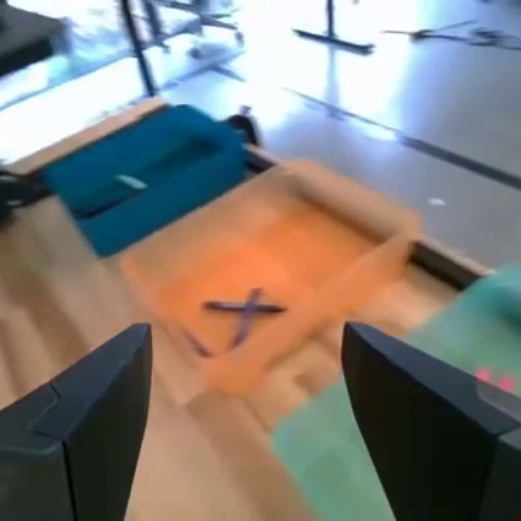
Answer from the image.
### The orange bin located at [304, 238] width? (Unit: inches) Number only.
10.3

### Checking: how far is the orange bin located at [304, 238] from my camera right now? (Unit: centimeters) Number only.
56.0

